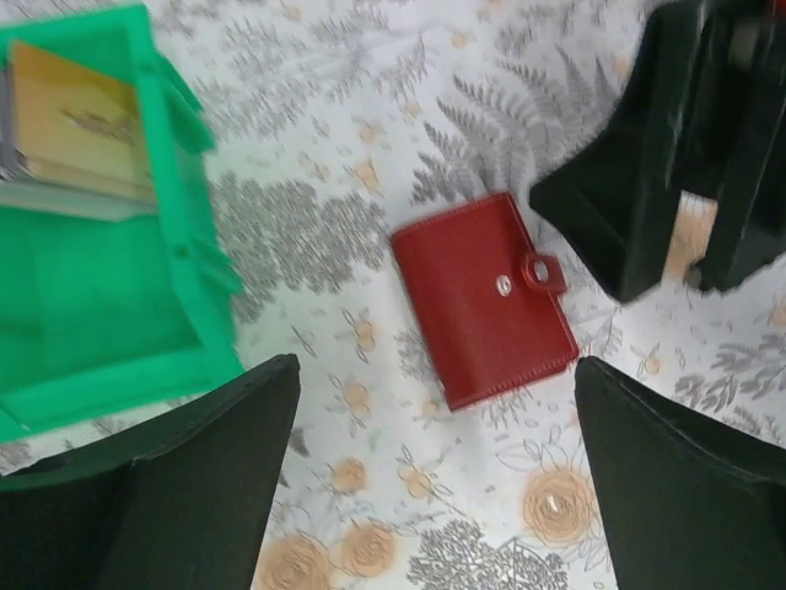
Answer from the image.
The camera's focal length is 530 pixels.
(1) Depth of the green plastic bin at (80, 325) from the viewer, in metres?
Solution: 0.290 m.
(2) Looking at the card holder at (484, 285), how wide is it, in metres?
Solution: 0.082 m.
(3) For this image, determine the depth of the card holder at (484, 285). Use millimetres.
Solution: 290 mm.
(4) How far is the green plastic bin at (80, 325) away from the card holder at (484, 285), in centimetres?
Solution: 22.5 cm.
